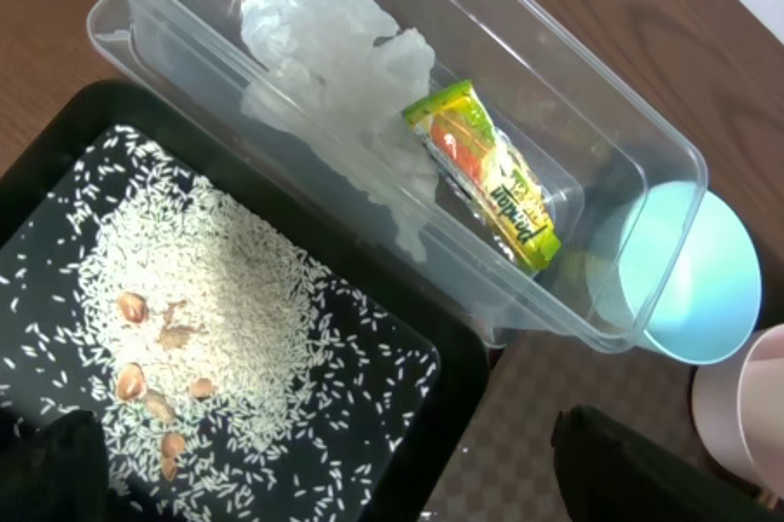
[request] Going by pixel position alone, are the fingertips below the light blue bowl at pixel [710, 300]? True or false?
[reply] True.
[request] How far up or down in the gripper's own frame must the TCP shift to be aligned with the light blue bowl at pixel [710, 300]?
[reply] Down by 14.2 cm.
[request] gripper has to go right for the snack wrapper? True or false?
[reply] True.
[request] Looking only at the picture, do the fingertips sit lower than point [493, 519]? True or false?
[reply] False.
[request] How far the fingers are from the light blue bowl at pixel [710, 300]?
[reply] About 40.7 cm.
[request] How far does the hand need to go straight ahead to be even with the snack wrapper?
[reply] About 27.5 cm.
